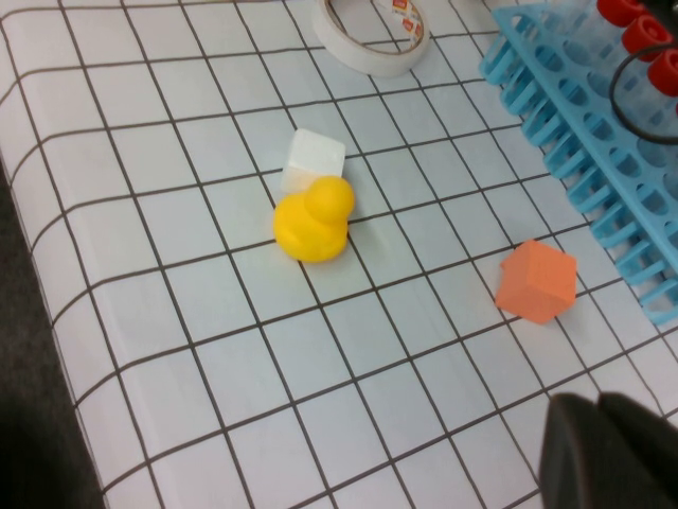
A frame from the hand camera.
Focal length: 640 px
<question>Looking at the white cube, how wide is it?</question>
<answer>The true width of the white cube is 3.5 centimeters.</answer>
<question>Range to the white cube?</question>
<answer>From the viewpoint of this photo, the white cube is 40.2 centimeters away.</answer>
<question>Looking at this photo, what's the depth of the yellow duck?</question>
<answer>The yellow duck sits 38.1 centimeters from the camera.</answer>
